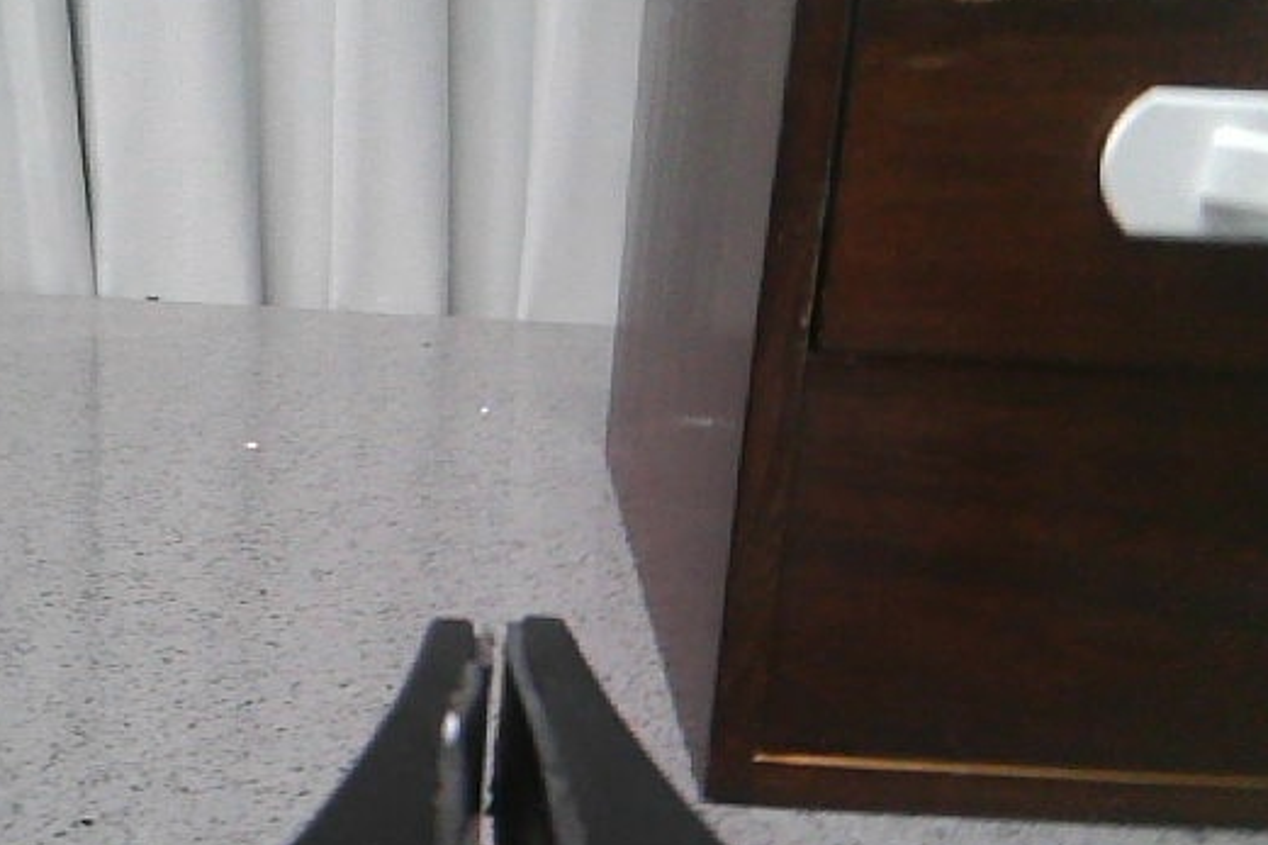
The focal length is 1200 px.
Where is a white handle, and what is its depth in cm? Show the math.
Position in the image: (1188, 149)
Opposite edges: (1186, 88), (1186, 237)
Apparent size = 237 - 88 = 149 px
Actual size ≈ 3.1 cm
Depth = focal length × actual size / apparent size = 1200 × 3.1 / 149 = 25.0 cm
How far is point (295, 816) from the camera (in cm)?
29.1
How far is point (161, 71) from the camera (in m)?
0.75
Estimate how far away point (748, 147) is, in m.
0.29
